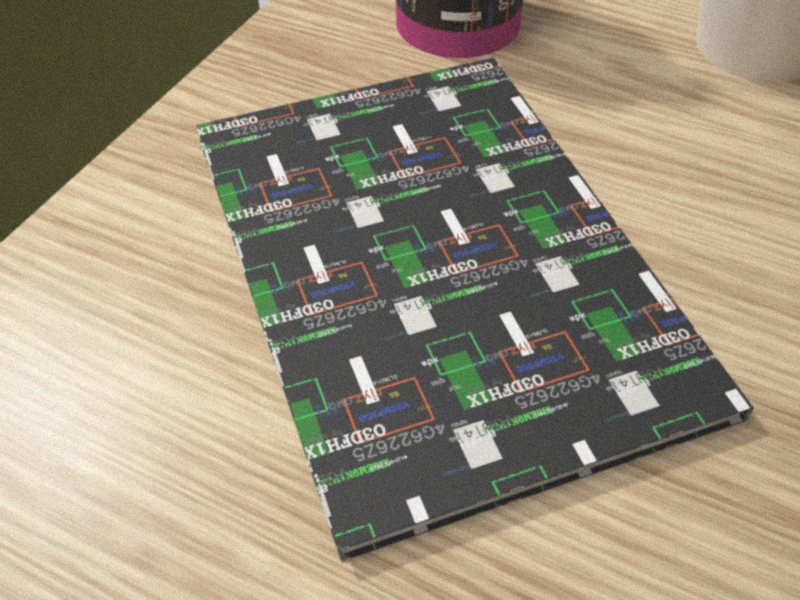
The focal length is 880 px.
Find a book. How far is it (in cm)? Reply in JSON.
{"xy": [451, 303], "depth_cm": 32.5}
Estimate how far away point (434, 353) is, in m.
0.310
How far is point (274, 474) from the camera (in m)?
0.290
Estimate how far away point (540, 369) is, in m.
0.306
